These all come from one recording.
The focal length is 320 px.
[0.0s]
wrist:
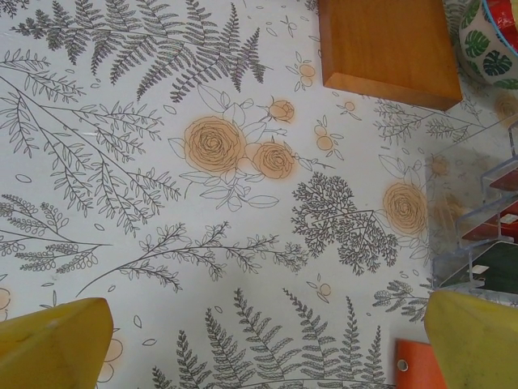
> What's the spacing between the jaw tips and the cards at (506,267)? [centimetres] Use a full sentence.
The gap from the gripper tips to the cards at (506,267) is around 19.4 cm.
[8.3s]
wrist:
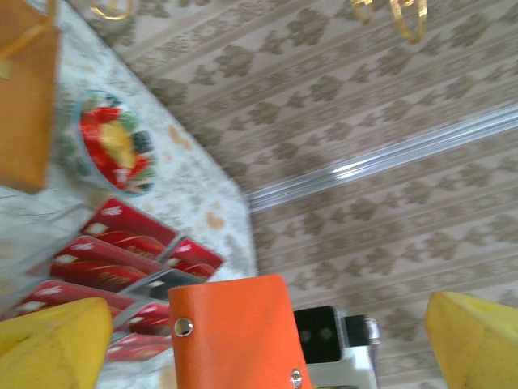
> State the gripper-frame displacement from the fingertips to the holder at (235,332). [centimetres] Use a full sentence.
Getting the fingertips onto the holder at (235,332) requires moving 1.2 cm to the left, 3.1 cm down and 1.9 cm forward.
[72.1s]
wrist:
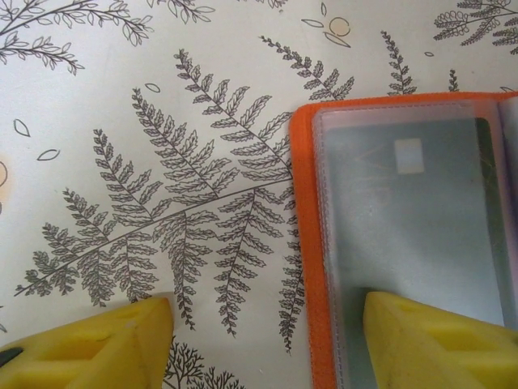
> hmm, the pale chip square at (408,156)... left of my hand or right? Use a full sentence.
Aligning the TCP with the pale chip square at (408,156) requires a shift to the right.
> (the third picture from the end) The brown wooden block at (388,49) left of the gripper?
No
